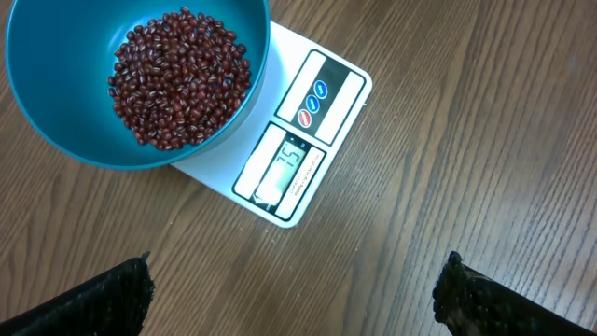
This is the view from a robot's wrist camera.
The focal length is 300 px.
Operator: Can you confirm the jaws are lined up with the display at x=284, y=164 to within 2 centimeters? (Y/N)
Robot: N
Operator: Based on the hand-eye camera, up or down to aim at the bowl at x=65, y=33?
Robot: up
Operator: What's the distance between the gripper's fingertips and the scale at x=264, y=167? A rough figure will do.
Robot: 17 centimeters
Operator: Forward gap along the gripper's axis between gripper tips and the bowl? A rough figure will do.
Robot: 17 centimeters
Operator: Distance the end effector must still advance to come level with the display at x=284, y=164? A rough figure will do.
Robot: 16 centimeters
